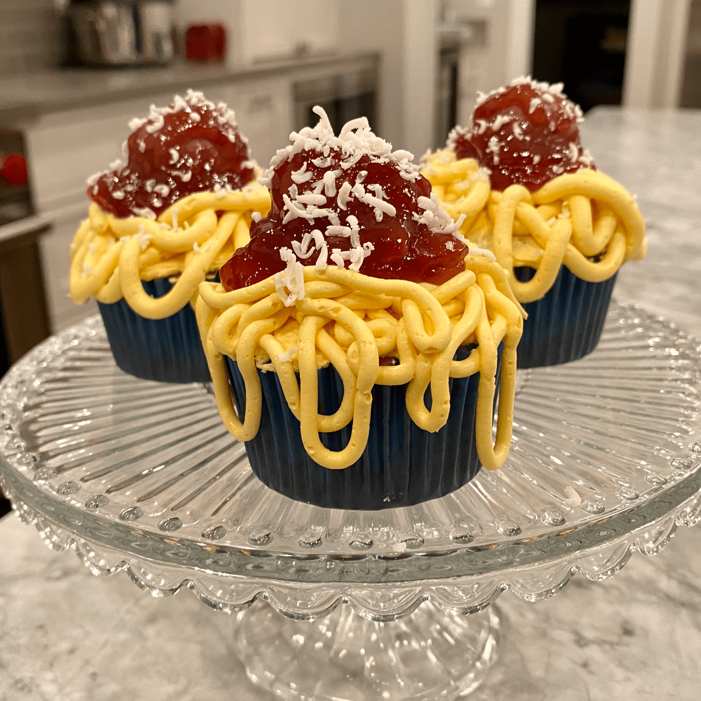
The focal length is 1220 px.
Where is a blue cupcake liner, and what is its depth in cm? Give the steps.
Position in the image: (384, 455)
Opposite edges: (245, 444), (475, 448)
Size in the image = sqrt((475 - 245)^2 + (448 - 444)^2) = 230 px
Actual size ≈ 5.4 cm
Distance from the camera = focal length * actual size / size in the image = 1220 * 5.4 / 230 = 28.6 cm
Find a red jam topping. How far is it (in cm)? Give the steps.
Position in the image: (350, 213)
Opposite edges: (255, 221), (455, 226)
Size in the image = sqrt((455 - 255)^2 + (226 - 221)^2) = 200 px
Actual size ≈ 4.6 cm
Distance from the camera = focal length * actual size / size in the image = 1220 * 4.6 / 200 = 28.1 cm
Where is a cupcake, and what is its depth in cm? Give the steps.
Position in the image: (359, 331)
Opposite edges: (314, 110), (395, 505)
Size in the image = sqrt((395 - 314)^2 + (505 - 110)^2) = 403 px
Actual size ≈ 9.3 cm
Distance from the camera = focal length * actual size / size in the image = 1220 * 9.3 / 403 = 28.2 cm
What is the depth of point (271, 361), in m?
0.275
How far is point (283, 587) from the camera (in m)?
0.245
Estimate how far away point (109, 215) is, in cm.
36.5
